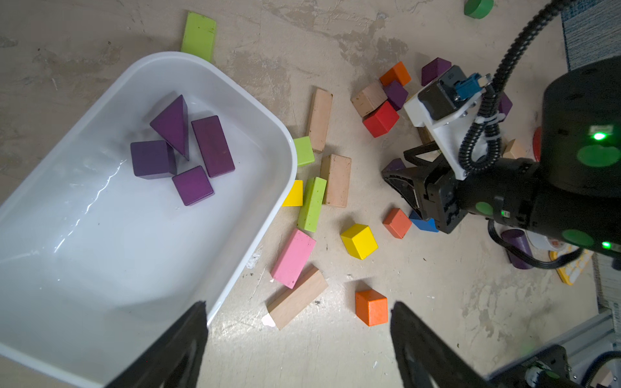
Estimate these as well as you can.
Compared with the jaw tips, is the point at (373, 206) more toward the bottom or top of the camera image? top
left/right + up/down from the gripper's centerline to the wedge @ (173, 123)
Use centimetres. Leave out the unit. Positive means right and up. [-12.1, 4.6]
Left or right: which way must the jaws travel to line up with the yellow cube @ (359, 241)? right
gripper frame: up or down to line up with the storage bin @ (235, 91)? up
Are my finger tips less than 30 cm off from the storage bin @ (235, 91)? yes
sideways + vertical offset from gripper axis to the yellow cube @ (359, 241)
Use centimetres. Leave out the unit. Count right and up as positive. [7.3, -8.7]
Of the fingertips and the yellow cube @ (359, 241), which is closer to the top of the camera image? the yellow cube @ (359, 241)
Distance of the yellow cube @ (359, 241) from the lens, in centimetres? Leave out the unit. 26.6
